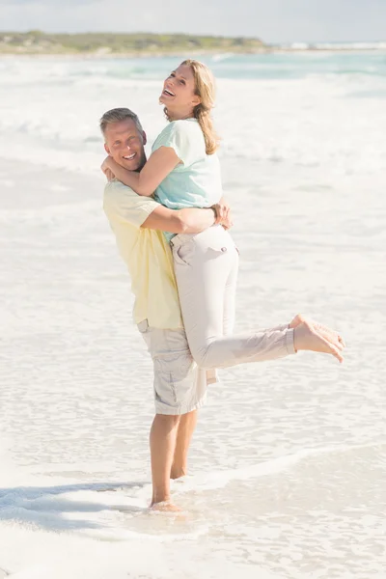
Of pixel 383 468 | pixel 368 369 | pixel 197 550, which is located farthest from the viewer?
pixel 368 369

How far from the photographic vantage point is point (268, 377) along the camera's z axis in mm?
9562

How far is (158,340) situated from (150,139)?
2738 centimetres

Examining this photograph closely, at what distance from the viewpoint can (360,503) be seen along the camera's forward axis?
22.4 ft

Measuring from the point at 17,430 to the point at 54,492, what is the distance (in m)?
1.26

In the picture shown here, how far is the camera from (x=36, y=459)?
7.71m

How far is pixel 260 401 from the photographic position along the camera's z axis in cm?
892

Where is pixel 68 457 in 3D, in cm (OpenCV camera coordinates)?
(-50, 67, 776)

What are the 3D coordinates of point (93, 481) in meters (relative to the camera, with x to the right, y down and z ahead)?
(-0.38, 0.72, 7.34)

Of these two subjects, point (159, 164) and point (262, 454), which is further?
point (262, 454)

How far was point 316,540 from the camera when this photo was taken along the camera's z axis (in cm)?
625

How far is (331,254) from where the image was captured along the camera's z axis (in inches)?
573

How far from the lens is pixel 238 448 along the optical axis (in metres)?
7.91

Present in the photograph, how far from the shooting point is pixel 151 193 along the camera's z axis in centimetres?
654

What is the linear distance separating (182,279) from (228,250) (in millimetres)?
216

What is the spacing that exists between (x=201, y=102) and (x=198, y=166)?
229 millimetres

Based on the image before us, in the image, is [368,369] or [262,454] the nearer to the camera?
[262,454]

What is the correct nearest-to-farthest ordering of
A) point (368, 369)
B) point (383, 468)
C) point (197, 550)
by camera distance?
point (197, 550), point (383, 468), point (368, 369)

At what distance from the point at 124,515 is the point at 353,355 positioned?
12.0 feet

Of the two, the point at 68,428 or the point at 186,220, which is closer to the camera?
the point at 186,220

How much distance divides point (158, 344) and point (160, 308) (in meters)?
0.15

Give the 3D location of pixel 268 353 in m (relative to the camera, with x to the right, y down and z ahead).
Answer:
(0.25, 0.21, 6.42)

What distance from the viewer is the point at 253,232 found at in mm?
16391
